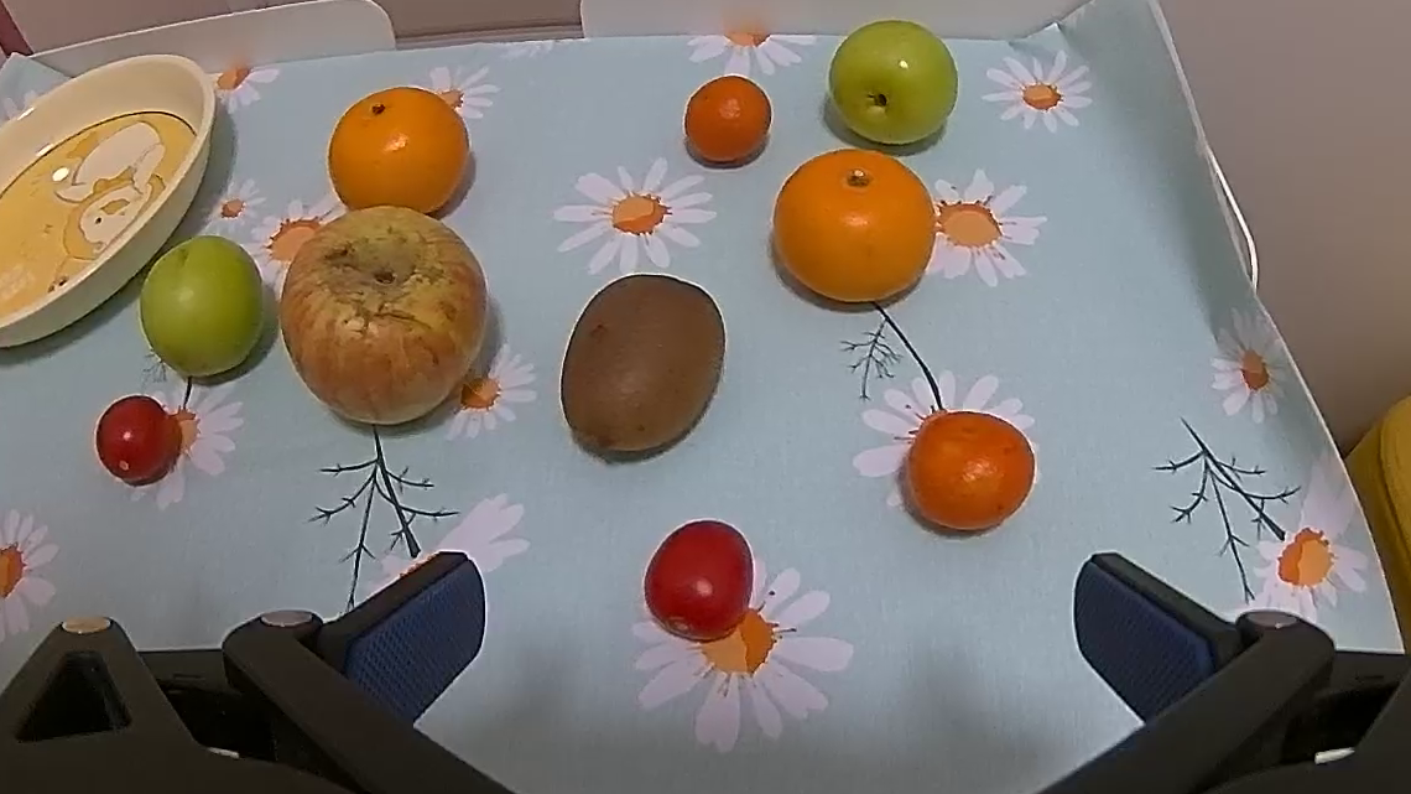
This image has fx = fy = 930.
Is the 30 mm finger gap wide enough to fit the kiwi?
1: No 2: Yes
1
The kiwi stays put; if you carried the large apple there, would you move it right or left across the image?
1: right 2: left
1
